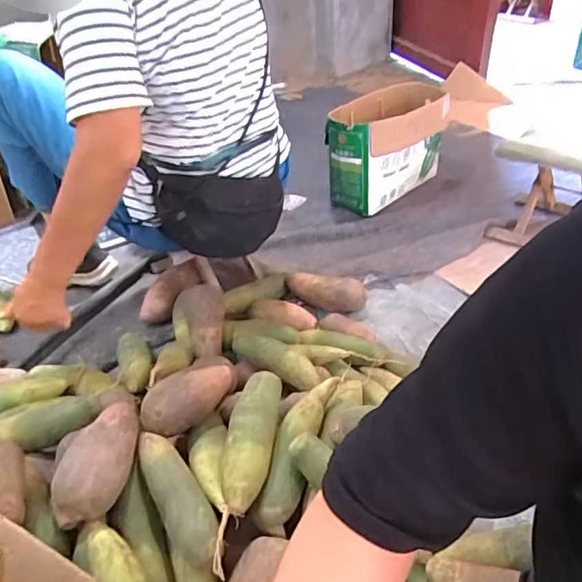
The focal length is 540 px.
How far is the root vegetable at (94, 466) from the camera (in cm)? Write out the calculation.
Edge pixels: (114, 403), (88, 521)
Physical size ≈ 14.9 cm
Apparent size = √((114 − 88)² + (521 − 403)²) = 121 px
Distance from the camera = focal length × physical size ÷ apparent size = 540 × 14.9 ÷ 121 = 66.5 cm
